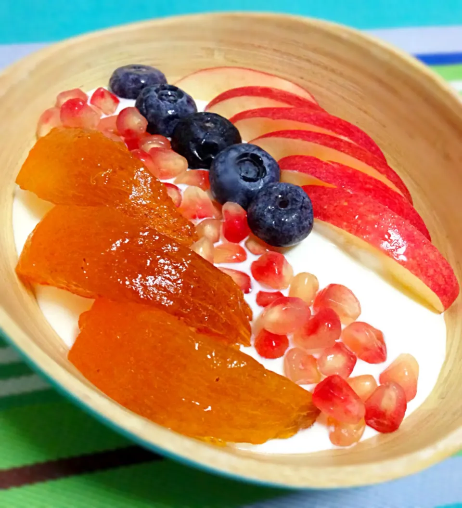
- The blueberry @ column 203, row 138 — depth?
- approx. 20.5 centimeters
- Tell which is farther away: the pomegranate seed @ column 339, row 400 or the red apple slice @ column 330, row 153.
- the red apple slice
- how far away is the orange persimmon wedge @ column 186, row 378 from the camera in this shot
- approx. 15.3 centimeters
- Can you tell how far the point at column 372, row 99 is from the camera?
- approx. 22.8 centimeters
